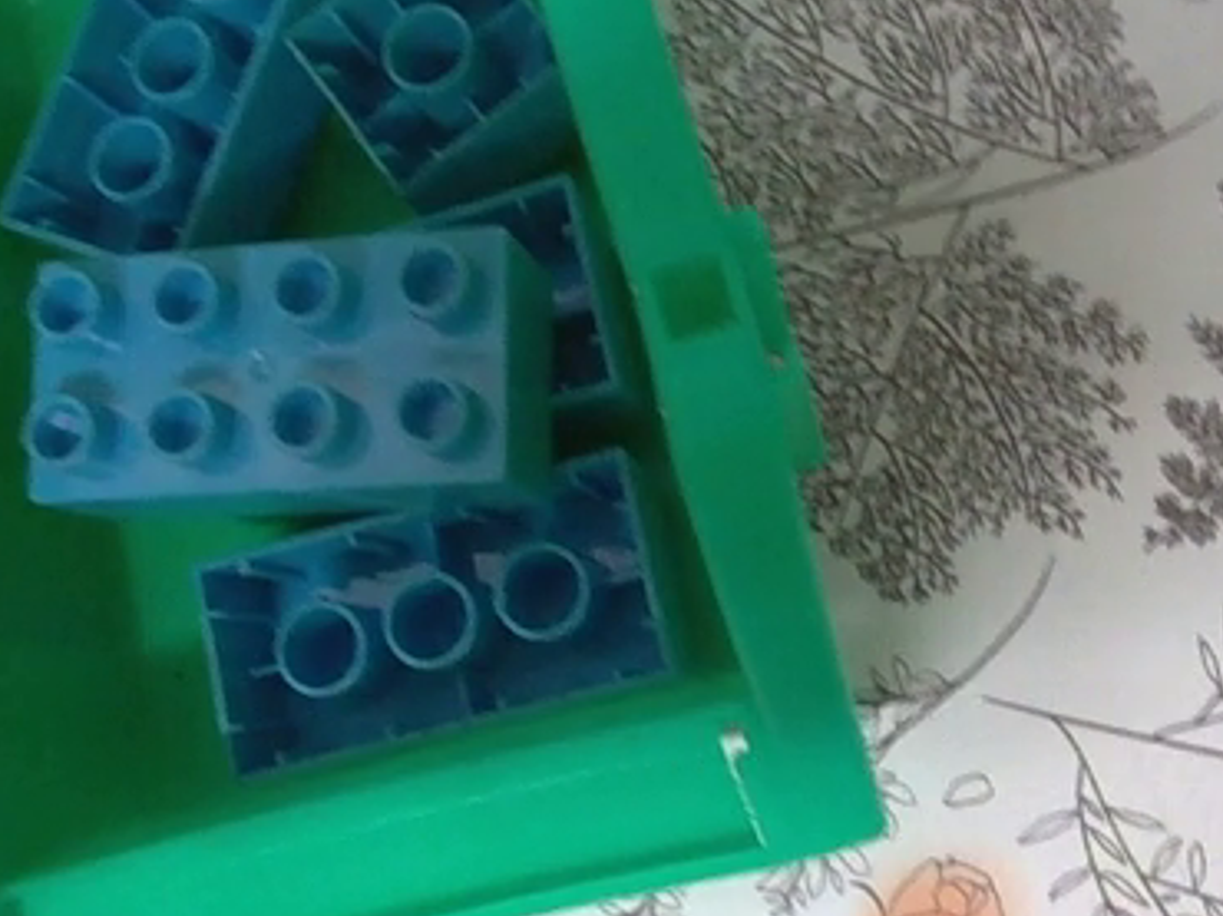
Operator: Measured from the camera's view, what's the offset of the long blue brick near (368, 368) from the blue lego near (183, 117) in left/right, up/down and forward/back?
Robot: 1.5 in to the right, 1.7 in down and 1.4 in back
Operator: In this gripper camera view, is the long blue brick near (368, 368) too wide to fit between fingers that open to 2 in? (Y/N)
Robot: N
